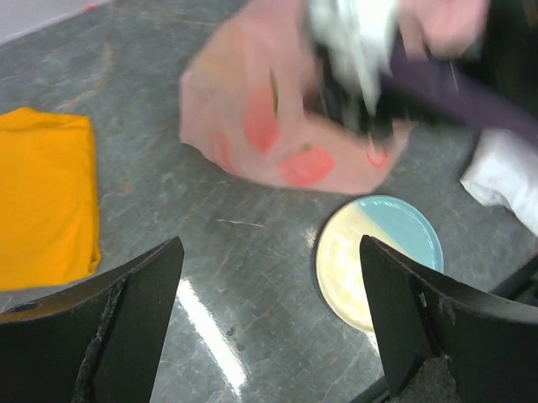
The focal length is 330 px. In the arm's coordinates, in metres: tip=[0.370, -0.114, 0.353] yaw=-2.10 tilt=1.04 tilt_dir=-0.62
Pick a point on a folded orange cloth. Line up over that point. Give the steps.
Folded orange cloth: pixel (42, 202)
Where the gripper would land: (240, 251)
Error right in the image ≈ -0.264 m
Error up in the image ≈ 0.066 m
Image right, in the arm's axes = (cos(yaw), sin(yaw)) = (cos(-2.10), sin(-2.10)) = (-0.505, -0.863)
Image up, in the arm's axes = (-sin(yaw), cos(yaw)) = (0.863, -0.505)
Move = error right × image right + error up × image up = -0.264 × (-0.505, -0.863) + 0.066 × (0.863, -0.505) = (0.190, 0.195) m
Goal = tip + move = (0.370, -0.114) + (0.190, 0.195) = (0.560, 0.081) m
Length of the move = √(0.190² + 0.195²) = 0.272 m
Lined up to begin with (within 0.02 m)? 0.272 ≥ 0.02, so no
